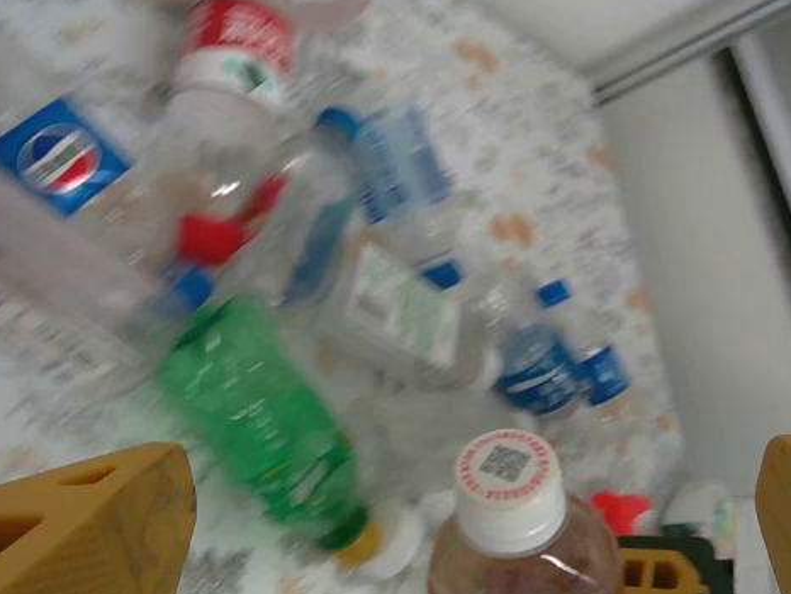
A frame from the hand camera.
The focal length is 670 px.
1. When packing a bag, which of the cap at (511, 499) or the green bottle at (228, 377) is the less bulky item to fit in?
the cap
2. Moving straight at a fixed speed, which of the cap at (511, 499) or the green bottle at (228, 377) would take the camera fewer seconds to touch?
the cap
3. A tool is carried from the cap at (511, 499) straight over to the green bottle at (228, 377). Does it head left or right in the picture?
left
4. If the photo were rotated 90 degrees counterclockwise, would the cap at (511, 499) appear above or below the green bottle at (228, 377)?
above
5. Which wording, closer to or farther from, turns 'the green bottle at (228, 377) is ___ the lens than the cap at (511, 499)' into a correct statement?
farther from
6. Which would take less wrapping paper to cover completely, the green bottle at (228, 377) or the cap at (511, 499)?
the cap
